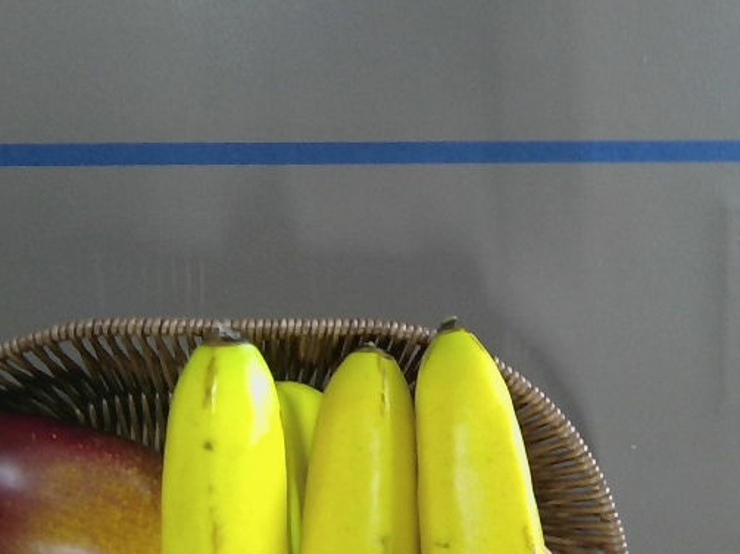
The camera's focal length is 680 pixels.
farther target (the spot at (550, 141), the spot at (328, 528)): spot at (550, 141)
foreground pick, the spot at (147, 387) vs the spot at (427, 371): spot at (427, 371)
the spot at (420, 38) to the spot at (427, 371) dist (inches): 6.2
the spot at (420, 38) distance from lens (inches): 12.2
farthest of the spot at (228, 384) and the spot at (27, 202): spot at (27, 202)
